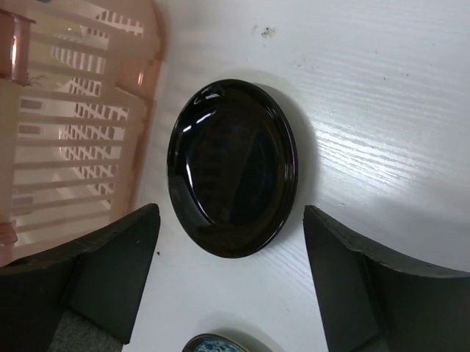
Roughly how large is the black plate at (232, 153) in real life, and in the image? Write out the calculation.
Actual size ≈ 14.4 cm
Edges: (232, 80), (232, 257)
Size in pixels = 257 − 80 = 177 px
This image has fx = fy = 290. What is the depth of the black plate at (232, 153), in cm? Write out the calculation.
Distance = focal length × actual size / size in pixels = 290 × 14.4 / 177 = 23.6 cm
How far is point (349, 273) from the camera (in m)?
0.084
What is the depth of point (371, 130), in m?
0.180
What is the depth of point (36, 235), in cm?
27.7
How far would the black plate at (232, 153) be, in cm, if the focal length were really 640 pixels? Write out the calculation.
Distance = focal length × actual size / size in pixels = 640 × 14.4 / 177 = 52.1 cm
